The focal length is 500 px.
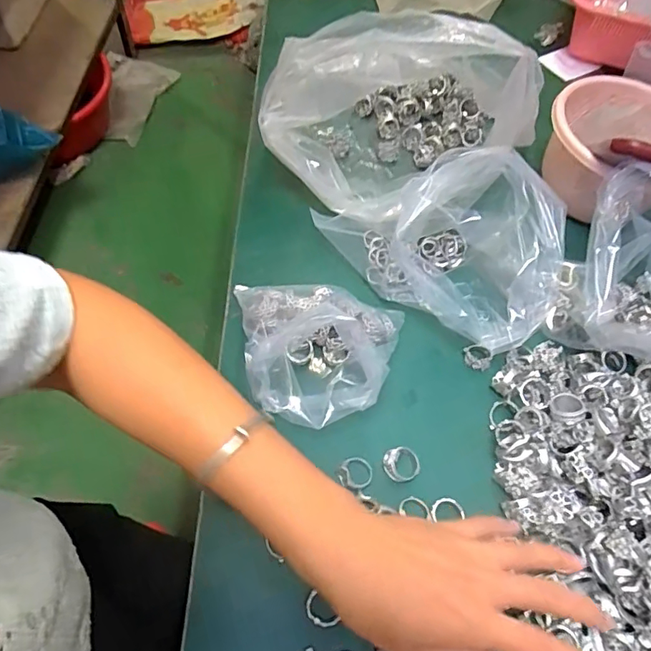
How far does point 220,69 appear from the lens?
1.489 metres

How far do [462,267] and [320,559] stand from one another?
28.1 cm

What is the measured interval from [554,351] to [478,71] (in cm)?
24.0

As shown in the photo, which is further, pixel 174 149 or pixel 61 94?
pixel 174 149

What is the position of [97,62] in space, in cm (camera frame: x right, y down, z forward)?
(-56.7, -65.4, 125.0)

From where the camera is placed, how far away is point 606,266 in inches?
14.35

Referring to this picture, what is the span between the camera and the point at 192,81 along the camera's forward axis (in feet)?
4.788

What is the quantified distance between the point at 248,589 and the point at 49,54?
4.471 feet

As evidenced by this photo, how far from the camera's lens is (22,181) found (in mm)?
1042

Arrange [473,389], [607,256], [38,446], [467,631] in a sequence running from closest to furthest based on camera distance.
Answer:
[467,631] < [607,256] < [473,389] < [38,446]

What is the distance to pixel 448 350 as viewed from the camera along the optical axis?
42.6 centimetres

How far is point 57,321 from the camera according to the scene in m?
0.272

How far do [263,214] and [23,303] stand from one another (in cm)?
26.6

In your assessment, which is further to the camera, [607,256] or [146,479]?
[146,479]

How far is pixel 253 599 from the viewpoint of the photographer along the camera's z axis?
321 millimetres

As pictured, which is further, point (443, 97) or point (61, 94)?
point (61, 94)

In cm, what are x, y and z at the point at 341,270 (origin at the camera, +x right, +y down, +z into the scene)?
(1.4, -4.9, 44.9)

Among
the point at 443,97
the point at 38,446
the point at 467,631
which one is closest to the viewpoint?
the point at 467,631

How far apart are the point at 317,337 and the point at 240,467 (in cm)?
14.7

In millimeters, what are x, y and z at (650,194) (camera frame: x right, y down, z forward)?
(260, -105, 402)

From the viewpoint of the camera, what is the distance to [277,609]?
319mm

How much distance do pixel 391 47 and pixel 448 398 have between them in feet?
0.887

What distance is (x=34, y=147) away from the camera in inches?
39.92
